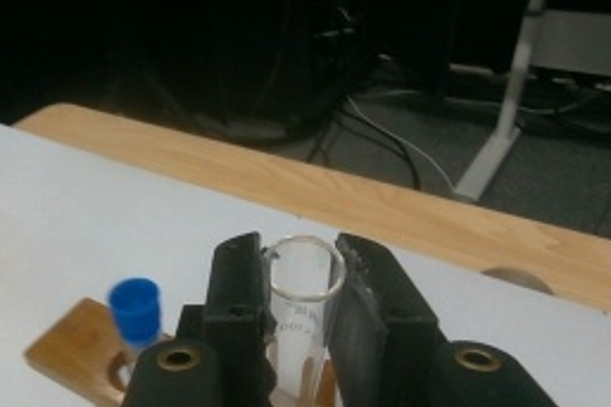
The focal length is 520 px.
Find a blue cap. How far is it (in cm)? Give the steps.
Pixel: (134, 298)
Edges: (135, 279), (135, 346)
Size in pixels = 346 - 279 = 67 px
Real size ≈ 2.2 cm
Distance from the camera = focal length · real size / size in pixels = 520 · 2.2 / 67 = 17.1 cm
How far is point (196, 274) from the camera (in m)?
0.352
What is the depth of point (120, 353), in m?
0.197
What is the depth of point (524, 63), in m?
1.409
